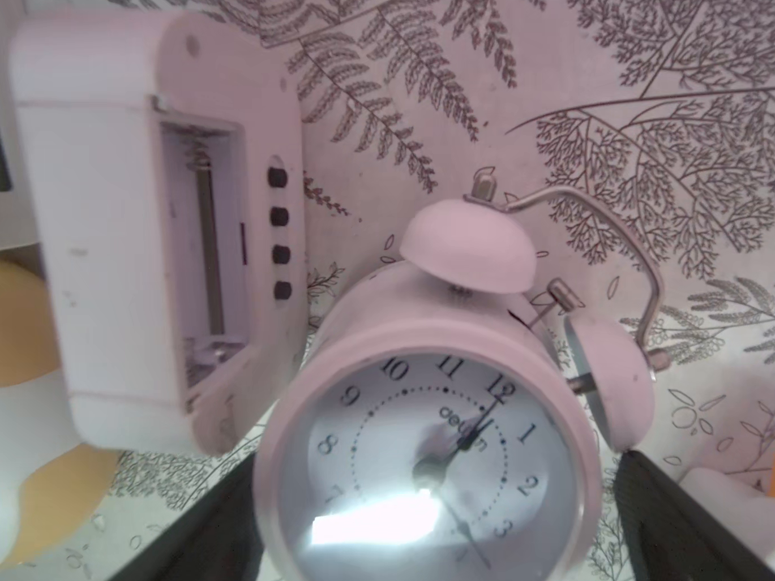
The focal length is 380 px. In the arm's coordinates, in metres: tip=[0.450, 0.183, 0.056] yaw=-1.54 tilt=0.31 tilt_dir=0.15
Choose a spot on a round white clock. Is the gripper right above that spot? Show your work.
Round white clock: pixel (430, 473)
Where the gripper would land: (447, 478)
Offset right in the picture ~ -0.004 m
Offset up in the picture ~ 0.006 m
Picture right, in the arm's axes = (cos(yaw), sin(yaw)) = (cos(-1.54), sin(-1.54)) = (0.031, -1.000)
Picture up, in the arm's axes = (-sin(yaw), cos(yaw)) = (1.000, 0.031)
Move = offset right * picture right + offset up * picture up = -0.004 * (0.031, -1.000) + 0.006 * (1.000, 0.031) = (0.006, 0.004) m
New position = tip + move = (0.450, 0.183) + (0.006, 0.004) = (0.456, 0.187) m
Distance to move = sqrt(0.006**2 + 0.004**2) = 0.007 m
Lined up (within 0.02 m)? 0.007 < 0.02, so yes
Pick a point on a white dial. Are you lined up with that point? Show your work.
White dial: pixel (430, 509)
Where the gripper would land: (447, 478)
Offset right in the picture ~ -0.004 m
Offset up in the picture ~ -0.004 m
Picture right, in the arm's axes = (cos(yaw), sin(yaw)) = (cos(-1.54), sin(-1.54)) = (0.031, -1.000)
Picture up, in the arm's axes = (-sin(yaw), cos(yaw)) = (1.000, 0.031)
Move = offset right * picture right + offset up * picture up = -0.004 * (0.031, -1.000) + (-0.004) * (1.000, 0.031) = (-0.004, 0.004) m
New position = tip + move = (0.450, 0.183) + (-0.004, 0.004) = (0.446, 0.187) m
Distance to move = sqrt((-0.004)**2 + 0.004**2) = 0.006 m
Lined up (within 0.02 m)? 0.006 < 0.02, so yes
